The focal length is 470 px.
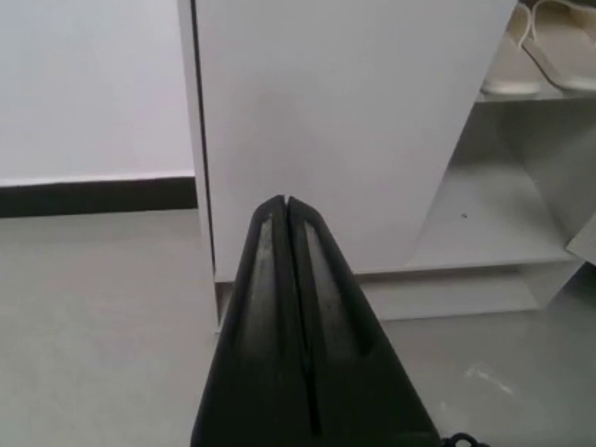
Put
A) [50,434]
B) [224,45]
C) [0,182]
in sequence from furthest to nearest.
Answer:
[0,182]
[50,434]
[224,45]

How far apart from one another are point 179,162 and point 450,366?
463mm

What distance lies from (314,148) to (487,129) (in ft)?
1.292

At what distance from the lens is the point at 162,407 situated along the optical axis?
540mm

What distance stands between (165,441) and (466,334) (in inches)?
16.56

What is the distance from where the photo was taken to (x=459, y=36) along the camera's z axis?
348 mm

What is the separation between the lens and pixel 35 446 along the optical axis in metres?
0.491

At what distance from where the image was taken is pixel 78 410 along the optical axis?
1.715 ft

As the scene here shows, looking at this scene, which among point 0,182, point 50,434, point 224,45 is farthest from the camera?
point 0,182

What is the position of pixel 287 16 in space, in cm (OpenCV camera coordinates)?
(-0.8, -13.8, 31.3)

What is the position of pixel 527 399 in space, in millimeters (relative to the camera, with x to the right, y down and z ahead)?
(289, 223, 617)

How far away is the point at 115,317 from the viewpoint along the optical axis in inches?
23.80

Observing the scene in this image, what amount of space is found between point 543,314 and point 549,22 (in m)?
0.398

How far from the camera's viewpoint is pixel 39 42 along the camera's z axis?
51.2 cm

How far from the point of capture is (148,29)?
0.525 meters

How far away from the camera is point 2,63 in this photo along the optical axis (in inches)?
20.46

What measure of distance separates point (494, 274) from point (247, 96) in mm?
511

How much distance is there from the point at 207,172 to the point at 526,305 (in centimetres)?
52.9

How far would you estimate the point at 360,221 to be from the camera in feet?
1.574

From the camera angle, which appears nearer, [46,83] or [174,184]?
[46,83]

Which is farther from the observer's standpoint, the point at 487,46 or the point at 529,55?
the point at 529,55

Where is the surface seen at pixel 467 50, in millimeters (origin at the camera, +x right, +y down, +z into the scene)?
(122, -126, 357)

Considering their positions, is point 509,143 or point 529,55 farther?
point 509,143
